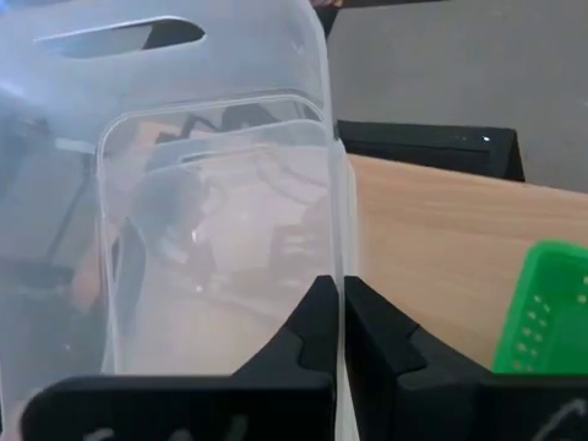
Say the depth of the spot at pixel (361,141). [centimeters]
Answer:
Approx. 88.7 cm.
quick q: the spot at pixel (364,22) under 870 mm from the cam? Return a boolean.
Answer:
False
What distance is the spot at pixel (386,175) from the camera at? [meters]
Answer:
Approx. 0.263 m.
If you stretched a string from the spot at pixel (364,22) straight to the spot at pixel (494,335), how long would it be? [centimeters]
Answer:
Approx. 168.2 cm.
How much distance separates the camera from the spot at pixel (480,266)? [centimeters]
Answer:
Approx. 22.0 cm.
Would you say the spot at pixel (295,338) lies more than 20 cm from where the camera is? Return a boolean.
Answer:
False
